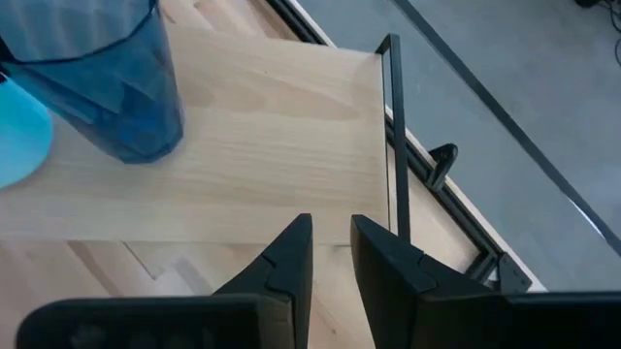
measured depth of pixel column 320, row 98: 0.306m
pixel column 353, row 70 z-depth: 0.320m
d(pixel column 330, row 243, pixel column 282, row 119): 0.120m
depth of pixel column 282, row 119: 0.292m
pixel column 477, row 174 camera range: 1.525m
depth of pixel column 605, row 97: 1.818m
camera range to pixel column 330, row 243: 0.276m
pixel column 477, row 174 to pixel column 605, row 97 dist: 1.054m
